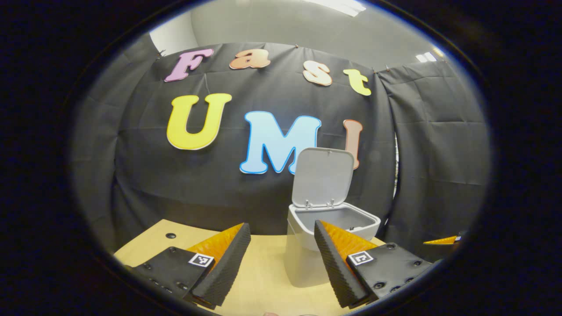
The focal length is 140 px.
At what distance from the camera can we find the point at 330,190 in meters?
0.440

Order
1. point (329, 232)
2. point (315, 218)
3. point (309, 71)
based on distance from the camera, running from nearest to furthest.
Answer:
point (329, 232) → point (315, 218) → point (309, 71)

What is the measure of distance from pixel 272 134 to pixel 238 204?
42.3 cm

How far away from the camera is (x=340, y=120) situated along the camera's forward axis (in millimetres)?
765

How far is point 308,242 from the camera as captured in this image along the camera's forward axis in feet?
0.765

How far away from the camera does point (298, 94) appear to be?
2.313 ft

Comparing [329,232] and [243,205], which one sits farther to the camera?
[243,205]

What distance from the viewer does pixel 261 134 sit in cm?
65.6

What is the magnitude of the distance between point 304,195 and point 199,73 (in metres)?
0.919

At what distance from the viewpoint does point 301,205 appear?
1.404 feet

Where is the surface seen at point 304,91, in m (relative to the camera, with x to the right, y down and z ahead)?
(0.150, -0.465, 0.714)

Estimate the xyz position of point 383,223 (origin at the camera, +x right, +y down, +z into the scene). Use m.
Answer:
(0.766, 0.509, 0.718)

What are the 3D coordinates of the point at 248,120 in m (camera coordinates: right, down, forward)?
(-0.145, -0.230, 0.640)

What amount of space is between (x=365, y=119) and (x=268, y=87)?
0.692 m

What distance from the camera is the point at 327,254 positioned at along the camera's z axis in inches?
3.28

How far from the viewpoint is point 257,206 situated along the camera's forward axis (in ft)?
2.171

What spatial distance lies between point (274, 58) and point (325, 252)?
101.8cm

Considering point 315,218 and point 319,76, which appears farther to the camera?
point 319,76

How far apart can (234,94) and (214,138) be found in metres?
0.279

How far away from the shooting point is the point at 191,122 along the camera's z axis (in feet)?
1.913

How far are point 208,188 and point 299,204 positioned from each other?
1.455ft

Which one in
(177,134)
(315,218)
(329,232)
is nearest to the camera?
(329,232)

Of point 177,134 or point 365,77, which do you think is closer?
point 177,134
